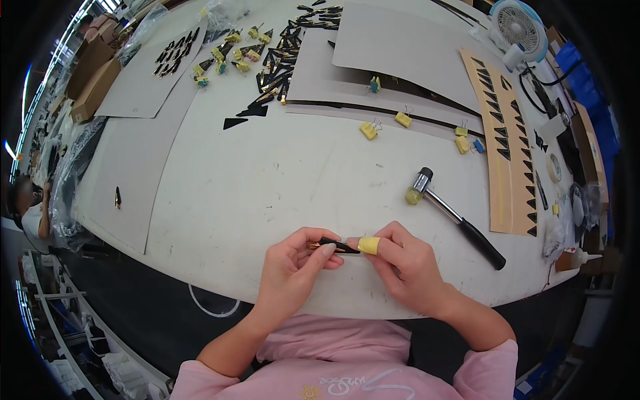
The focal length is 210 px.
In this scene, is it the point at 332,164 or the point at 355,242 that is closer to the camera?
the point at 355,242

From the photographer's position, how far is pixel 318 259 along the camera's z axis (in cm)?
23.4

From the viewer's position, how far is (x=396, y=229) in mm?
227

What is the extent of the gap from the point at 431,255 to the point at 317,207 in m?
0.167

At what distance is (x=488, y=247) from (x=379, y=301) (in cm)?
21.3

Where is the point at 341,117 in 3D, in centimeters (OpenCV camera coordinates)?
(4.5, -13.8, 31.8)

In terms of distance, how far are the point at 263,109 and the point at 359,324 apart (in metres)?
0.427

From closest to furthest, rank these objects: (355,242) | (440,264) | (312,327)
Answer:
(355,242) → (440,264) → (312,327)

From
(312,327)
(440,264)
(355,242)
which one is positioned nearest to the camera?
(355,242)

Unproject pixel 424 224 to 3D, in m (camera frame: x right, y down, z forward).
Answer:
(0.163, 0.034, 0.275)

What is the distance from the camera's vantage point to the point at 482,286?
24.3 centimetres

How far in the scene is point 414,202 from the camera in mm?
266

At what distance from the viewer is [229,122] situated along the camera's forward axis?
1.088 feet

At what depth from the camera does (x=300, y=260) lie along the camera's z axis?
25.7 centimetres

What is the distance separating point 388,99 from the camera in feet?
1.004

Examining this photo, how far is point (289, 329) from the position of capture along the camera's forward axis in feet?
1.087

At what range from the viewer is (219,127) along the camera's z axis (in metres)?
0.330

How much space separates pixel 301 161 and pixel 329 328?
294mm

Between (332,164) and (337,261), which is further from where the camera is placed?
(332,164)

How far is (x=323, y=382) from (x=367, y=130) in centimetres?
36.8

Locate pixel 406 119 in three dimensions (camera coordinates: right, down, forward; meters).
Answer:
(0.154, -0.137, 0.300)

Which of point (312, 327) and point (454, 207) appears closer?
point (454, 207)

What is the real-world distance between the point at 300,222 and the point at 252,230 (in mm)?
71
